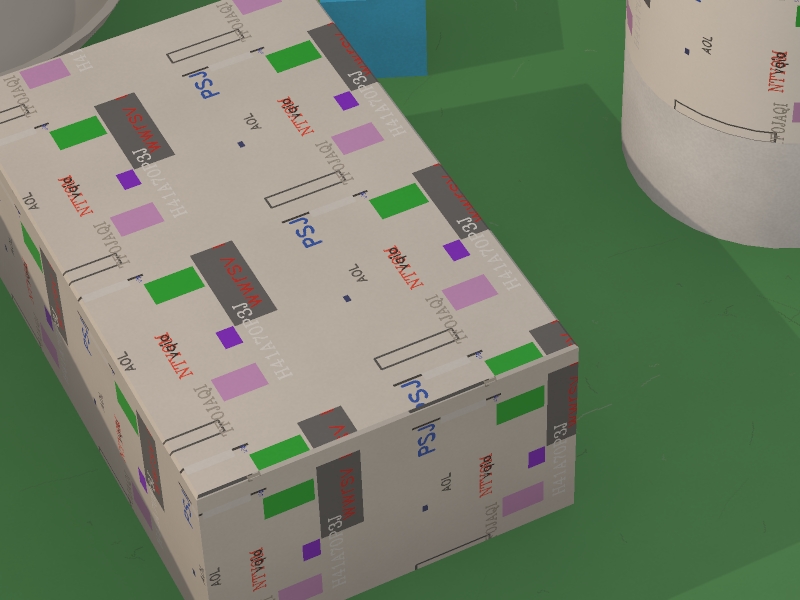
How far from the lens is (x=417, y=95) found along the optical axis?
0.821 metres

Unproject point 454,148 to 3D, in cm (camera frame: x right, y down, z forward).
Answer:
(1.6, -4.4, 80.6)

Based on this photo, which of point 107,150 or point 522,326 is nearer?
point 522,326

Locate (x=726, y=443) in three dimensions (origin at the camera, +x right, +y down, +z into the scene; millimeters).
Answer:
(85, 37, 727)

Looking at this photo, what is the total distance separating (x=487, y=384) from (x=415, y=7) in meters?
0.178

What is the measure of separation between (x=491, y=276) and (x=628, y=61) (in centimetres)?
11.5

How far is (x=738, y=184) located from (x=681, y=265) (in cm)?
2.8

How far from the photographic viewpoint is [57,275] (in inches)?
27.48

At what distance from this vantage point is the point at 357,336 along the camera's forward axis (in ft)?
2.211

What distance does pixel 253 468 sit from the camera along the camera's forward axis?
0.647 m

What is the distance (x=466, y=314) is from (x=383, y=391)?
31 mm

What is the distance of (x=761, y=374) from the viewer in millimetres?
743

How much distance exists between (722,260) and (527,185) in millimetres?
61

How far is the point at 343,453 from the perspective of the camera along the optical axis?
655mm

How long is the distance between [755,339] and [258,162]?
0.144 m

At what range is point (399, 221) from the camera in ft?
2.297

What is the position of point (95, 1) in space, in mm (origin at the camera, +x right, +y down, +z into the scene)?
(-90, -88, 830)

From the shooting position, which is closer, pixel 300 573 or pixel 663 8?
pixel 300 573

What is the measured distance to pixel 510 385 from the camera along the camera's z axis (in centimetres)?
66.8

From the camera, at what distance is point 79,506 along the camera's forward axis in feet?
2.357
